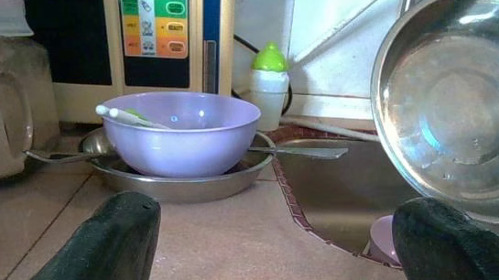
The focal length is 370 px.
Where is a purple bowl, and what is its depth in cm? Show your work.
Position in the image: (180, 133)
Edge pixels: (104, 134), (254, 134)
Span in the image = 254 - 104 = 150 px
Physical span ≈ 12.5 cm
Depth = focal length × physical span / span in the image = 370 × 12.5 / 150 = 30.8 cm
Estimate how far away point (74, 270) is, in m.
0.063
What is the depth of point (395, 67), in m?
0.272
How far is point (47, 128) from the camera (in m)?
0.348
